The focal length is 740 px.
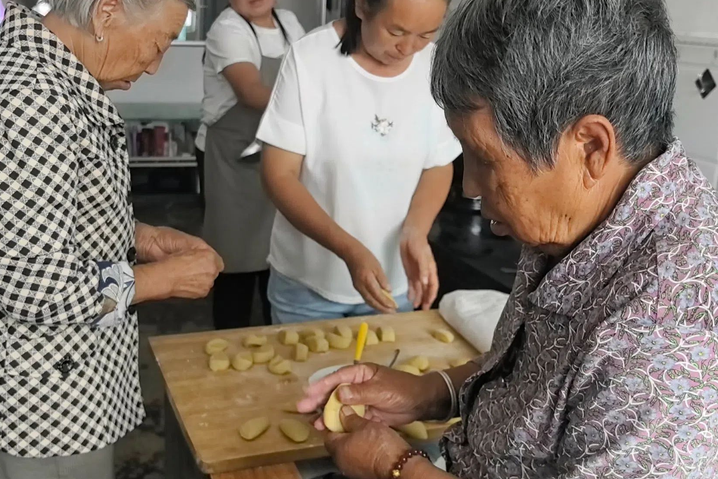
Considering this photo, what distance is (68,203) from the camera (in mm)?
1048

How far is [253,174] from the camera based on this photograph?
255 cm

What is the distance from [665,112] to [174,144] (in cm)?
425

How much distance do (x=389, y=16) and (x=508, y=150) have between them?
805 millimetres

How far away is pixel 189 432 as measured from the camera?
109 centimetres

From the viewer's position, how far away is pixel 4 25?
3.59ft

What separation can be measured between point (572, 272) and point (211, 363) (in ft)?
2.31

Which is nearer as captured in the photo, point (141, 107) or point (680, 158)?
point (680, 158)

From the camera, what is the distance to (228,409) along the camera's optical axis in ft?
3.79

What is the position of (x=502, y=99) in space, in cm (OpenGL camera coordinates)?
(13, 13, -69)

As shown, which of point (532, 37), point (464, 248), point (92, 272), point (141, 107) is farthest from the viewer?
point (141, 107)

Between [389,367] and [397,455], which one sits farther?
[389,367]

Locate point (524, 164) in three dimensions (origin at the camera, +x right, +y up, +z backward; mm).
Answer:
(162, 74, -726)

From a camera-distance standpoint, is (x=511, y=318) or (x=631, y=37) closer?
(x=631, y=37)

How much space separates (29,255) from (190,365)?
36cm

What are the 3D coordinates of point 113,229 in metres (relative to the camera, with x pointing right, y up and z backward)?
(-0.40, 0.02, -1.20)

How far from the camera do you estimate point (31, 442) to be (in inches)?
47.1

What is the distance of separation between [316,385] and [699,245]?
57 cm

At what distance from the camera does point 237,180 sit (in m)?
2.54

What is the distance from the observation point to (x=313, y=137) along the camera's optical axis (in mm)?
1574

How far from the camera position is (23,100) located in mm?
1014

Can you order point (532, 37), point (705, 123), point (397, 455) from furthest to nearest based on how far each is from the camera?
point (705, 123)
point (397, 455)
point (532, 37)

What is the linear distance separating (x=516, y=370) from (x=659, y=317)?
0.83 feet
